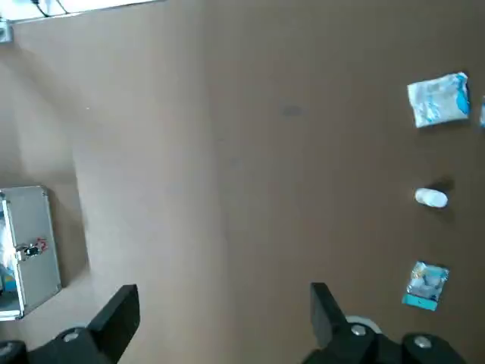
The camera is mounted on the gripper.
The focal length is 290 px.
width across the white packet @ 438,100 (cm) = 10.7
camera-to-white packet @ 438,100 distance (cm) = 59.6
